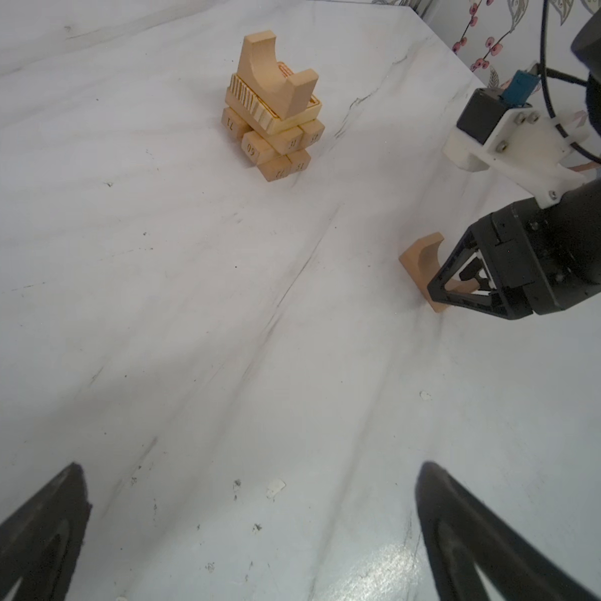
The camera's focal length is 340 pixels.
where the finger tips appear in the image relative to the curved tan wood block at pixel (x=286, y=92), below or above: below
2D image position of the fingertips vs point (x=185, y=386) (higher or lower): lower
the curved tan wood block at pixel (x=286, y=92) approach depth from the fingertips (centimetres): 23.8
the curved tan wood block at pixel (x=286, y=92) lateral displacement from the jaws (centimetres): right 2.9
